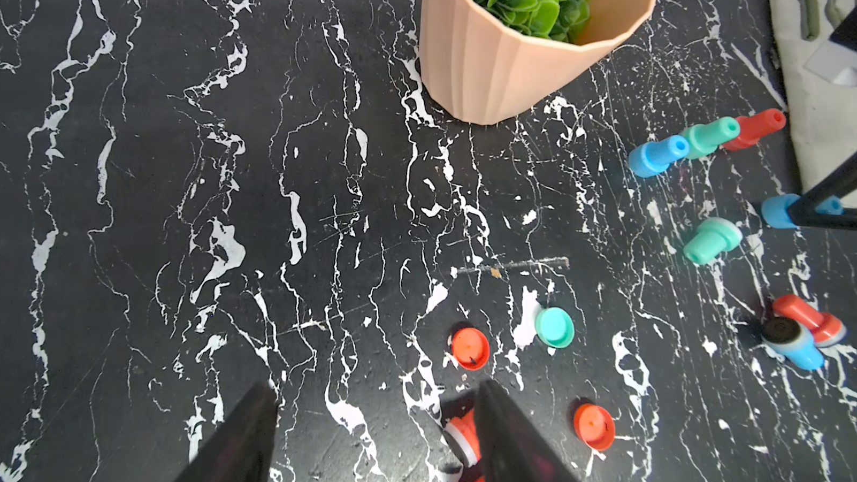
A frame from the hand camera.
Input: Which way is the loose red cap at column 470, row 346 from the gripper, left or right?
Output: right
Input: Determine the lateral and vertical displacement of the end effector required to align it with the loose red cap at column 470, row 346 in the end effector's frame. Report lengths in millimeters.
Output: right 66; down 118
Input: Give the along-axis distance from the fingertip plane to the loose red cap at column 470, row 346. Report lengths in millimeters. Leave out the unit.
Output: 123
